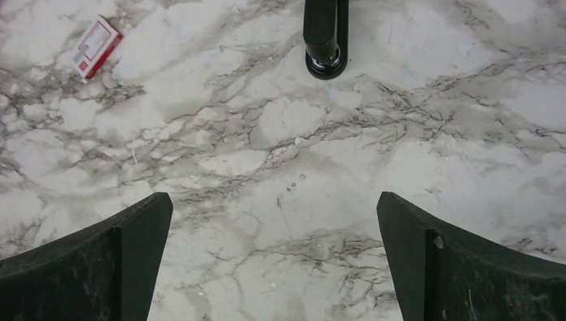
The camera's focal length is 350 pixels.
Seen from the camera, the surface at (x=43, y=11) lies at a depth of 45.3 centimetres.
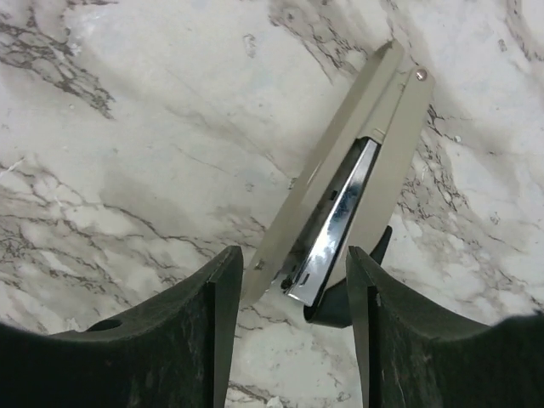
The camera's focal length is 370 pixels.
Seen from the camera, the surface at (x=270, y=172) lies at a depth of 21.0 centimetres.
